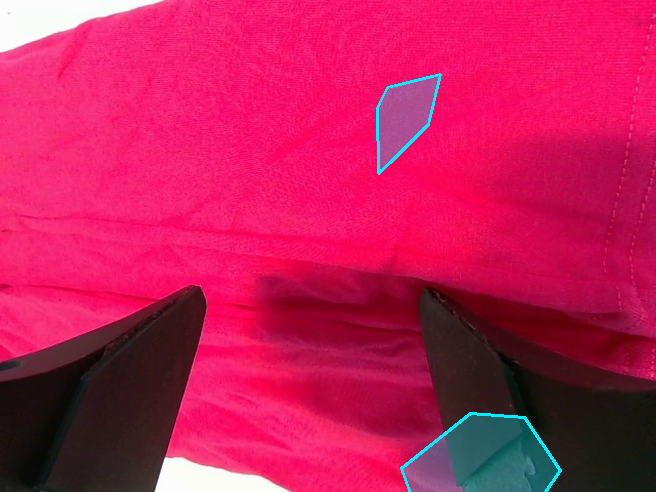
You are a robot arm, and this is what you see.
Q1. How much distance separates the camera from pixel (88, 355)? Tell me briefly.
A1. It's about 8.2 cm away.

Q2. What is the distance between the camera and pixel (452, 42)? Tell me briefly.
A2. About 12.2 cm from the camera.

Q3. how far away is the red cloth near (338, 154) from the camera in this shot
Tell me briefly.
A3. It's 14.7 cm away.

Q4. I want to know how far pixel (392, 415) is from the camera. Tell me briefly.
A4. I'd estimate 17.3 cm.

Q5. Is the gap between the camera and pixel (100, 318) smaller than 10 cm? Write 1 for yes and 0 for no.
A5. 0

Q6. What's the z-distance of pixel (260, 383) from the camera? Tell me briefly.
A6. Somewhere near 19.9 cm.

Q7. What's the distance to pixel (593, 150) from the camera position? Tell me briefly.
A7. Close to 11.6 cm.

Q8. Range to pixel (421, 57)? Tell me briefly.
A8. 12.6 cm or so.

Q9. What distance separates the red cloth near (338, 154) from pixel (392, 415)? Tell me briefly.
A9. That's roughly 11.2 cm.

